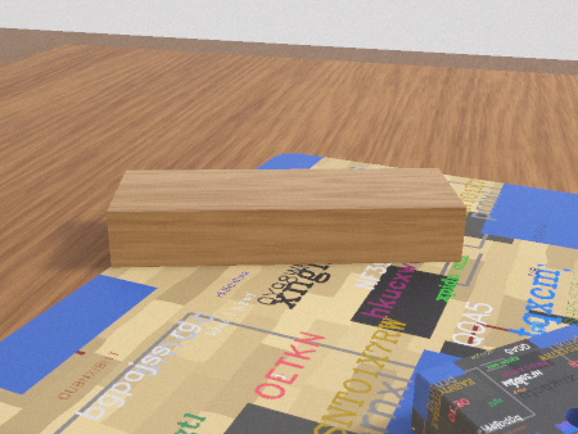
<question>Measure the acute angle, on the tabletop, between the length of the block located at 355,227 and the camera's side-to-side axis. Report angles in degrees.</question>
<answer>3</answer>
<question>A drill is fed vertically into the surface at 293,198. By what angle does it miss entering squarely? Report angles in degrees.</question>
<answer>0</answer>
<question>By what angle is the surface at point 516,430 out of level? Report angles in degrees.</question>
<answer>0</answer>
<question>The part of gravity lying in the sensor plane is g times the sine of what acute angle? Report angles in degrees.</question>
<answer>67</answer>
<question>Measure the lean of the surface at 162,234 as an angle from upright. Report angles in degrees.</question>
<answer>0</answer>
